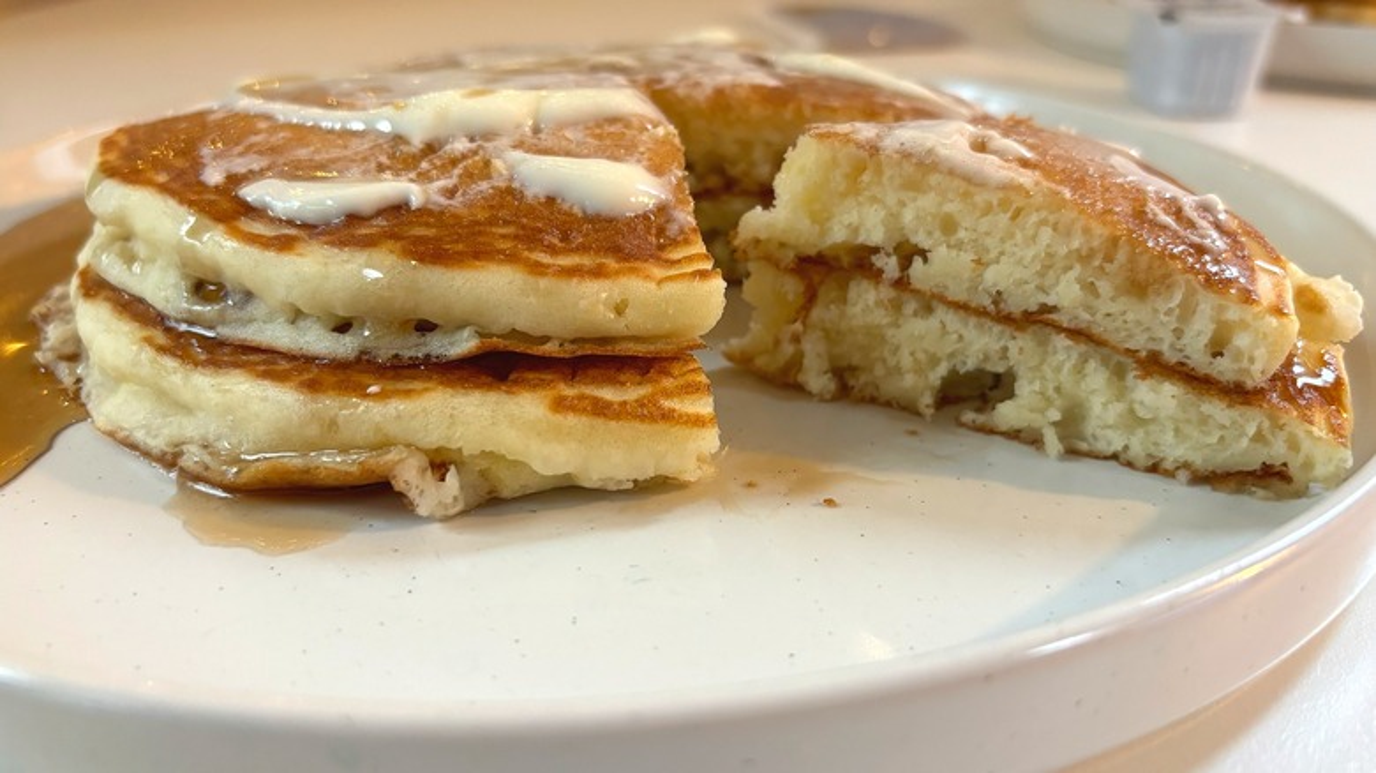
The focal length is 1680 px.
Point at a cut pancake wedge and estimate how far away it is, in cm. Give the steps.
Pixel: (1045, 304)
Opposite edges: (743, 219), (1346, 389)
Apparent size = √((1346 − 743)² + (389 − 219)²) = 627 px
Physical size ≈ 7.8 cm
Distance from the camera = focal length × physical size ÷ apparent size = 1680 × 7.8 ÷ 627 = 20.9 cm
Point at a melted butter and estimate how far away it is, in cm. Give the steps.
Pixel: (463, 112)
Opposite edges: (233, 108), (653, 108)
Apparent size = 653 − 233 = 420 px
Physical size ≈ 5.6 cm
Distance from the camera = focal length × physical size ÷ apparent size = 1680 × 5.6 ÷ 420 = 22.4 cm
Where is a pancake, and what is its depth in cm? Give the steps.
Pixel: (387, 412)
Opposite edges: (85, 385), (715, 443)
Apparent size = √((715 − 85)² + (443 − 385)²) = 633 px
Physical size ≈ 7.1 cm
Distance from the camera = focal length × physical size ÷ apparent size = 1680 × 7.1 ÷ 633 = 18.8 cm
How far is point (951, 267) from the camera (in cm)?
21.3
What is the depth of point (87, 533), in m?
0.180
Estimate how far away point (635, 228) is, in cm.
20.0
